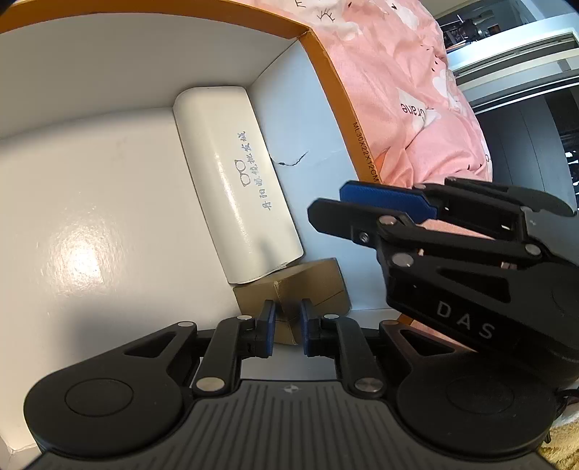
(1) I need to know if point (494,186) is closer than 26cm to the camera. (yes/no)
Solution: yes
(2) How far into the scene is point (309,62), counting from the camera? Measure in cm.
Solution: 16.3
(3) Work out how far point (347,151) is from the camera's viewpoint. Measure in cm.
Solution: 16.8
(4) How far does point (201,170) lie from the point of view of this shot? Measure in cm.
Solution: 18.8
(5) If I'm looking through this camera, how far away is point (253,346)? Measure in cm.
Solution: 10.0
